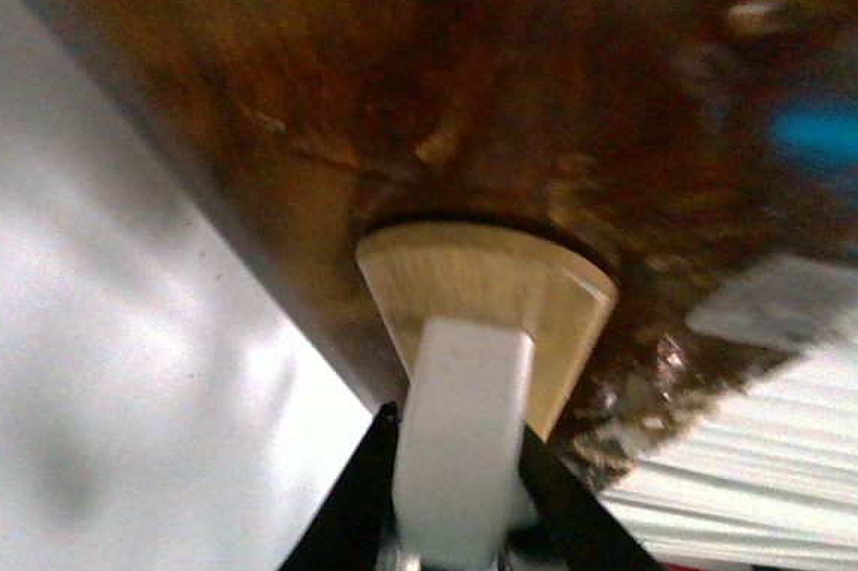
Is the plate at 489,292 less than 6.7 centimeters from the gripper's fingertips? yes
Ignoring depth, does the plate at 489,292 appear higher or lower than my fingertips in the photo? higher
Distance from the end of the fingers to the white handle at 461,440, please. approximately 2.9 centimeters
